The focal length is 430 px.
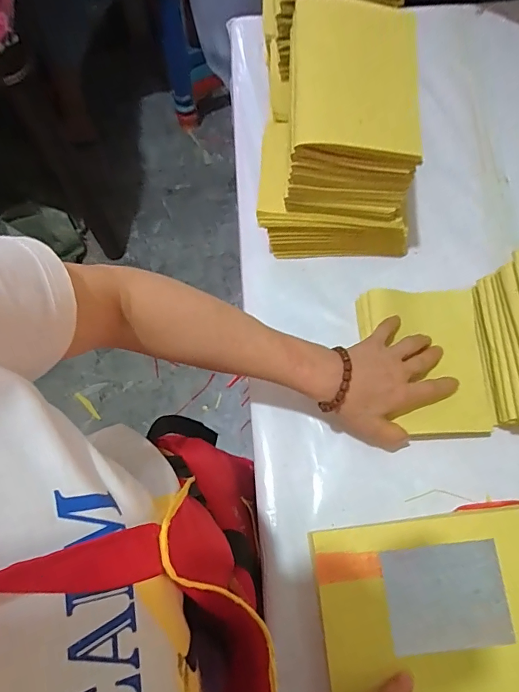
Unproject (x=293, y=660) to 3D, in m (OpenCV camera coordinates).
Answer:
(0.032, 0.293, 0.364)

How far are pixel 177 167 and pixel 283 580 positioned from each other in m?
1.69

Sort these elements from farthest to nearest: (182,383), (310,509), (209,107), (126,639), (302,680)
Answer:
(209,107), (182,383), (310,509), (302,680), (126,639)

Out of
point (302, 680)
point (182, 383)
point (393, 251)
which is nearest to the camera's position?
point (302, 680)

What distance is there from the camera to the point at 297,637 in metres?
0.37

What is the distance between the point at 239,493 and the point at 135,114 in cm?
173.6

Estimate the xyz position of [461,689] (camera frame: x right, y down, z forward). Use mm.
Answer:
(179, 304, 341)

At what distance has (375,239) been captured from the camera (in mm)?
513

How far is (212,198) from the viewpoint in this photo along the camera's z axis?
5.576 ft

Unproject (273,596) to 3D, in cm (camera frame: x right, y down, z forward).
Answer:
(1.4, 25.0, 39.8)

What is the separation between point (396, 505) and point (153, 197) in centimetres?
161.6

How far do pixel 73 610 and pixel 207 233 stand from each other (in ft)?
5.11

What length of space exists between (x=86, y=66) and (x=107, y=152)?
0.30m

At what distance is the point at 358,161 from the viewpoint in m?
0.42

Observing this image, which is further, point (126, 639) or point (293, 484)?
point (293, 484)

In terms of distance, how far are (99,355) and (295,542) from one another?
1.20m

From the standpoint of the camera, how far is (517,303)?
0.43m

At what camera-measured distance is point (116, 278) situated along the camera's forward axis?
338 millimetres

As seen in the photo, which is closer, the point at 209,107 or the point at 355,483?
the point at 355,483

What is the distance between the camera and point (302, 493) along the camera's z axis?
1.454ft

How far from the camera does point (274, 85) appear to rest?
0.56 metres

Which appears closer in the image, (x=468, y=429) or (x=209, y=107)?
(x=468, y=429)

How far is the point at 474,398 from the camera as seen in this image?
454 millimetres
